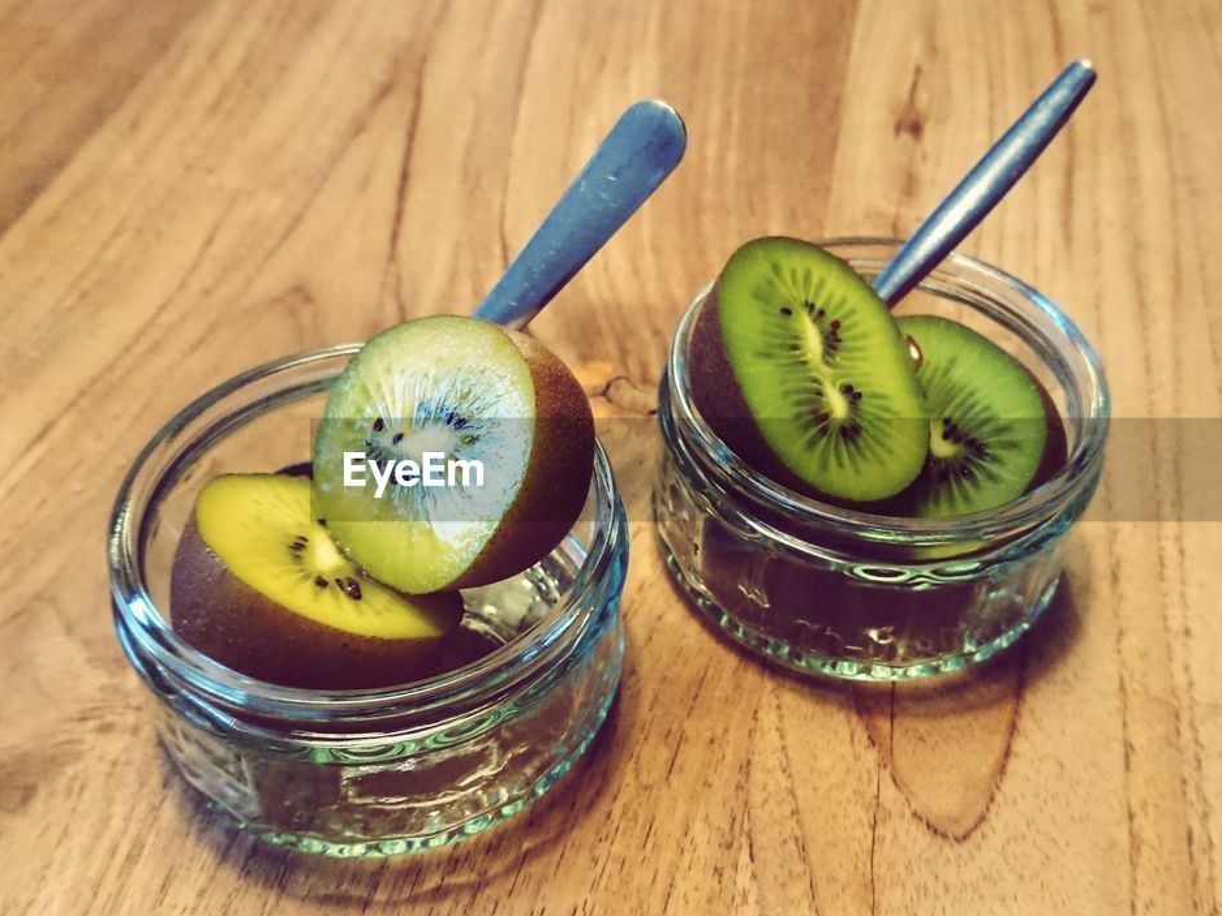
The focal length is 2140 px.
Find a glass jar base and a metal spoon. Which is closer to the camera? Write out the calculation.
Glass jar base: at (395, 843), depth ≈ 37.5 cm
Metal spoon: at (984, 184), depth ≈ 41.3 cm
Comparison: 37.5 < 41.3
Closer: glass jar base
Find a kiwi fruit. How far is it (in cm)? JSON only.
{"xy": [296, 594], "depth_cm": 35.6}
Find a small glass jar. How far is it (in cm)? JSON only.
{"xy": [374, 731], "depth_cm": 35.1}
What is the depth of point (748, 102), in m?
0.521
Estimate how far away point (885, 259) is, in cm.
43.2
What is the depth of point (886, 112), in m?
0.520
